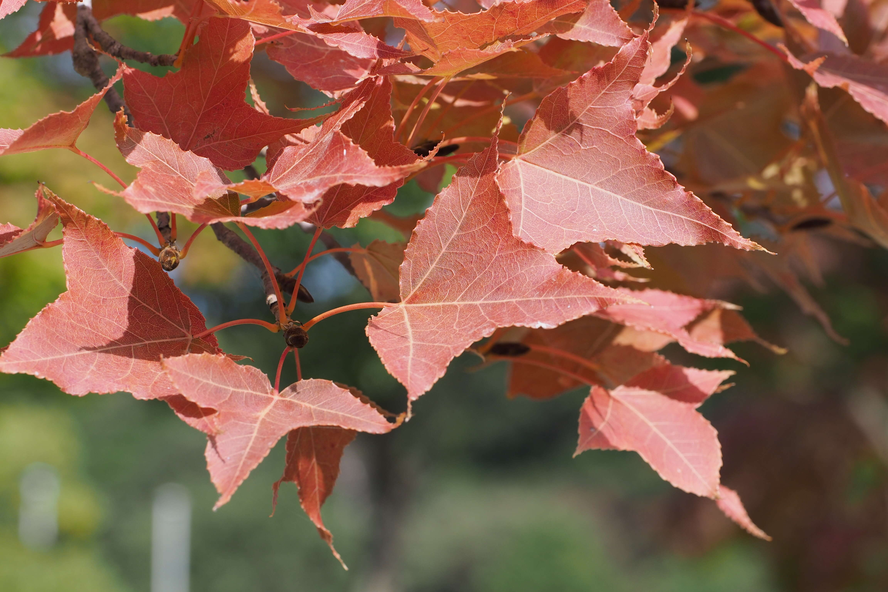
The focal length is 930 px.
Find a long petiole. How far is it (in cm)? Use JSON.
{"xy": [270, 273], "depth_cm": 33.3}
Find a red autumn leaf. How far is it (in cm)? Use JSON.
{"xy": [600, 170], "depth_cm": 30.4}
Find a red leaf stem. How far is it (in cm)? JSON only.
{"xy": [346, 310], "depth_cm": 32.3}
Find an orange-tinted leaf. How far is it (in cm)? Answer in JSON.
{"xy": [472, 281], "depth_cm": 28.9}
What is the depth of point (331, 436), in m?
0.341
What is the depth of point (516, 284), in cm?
28.3
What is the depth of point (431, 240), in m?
0.294
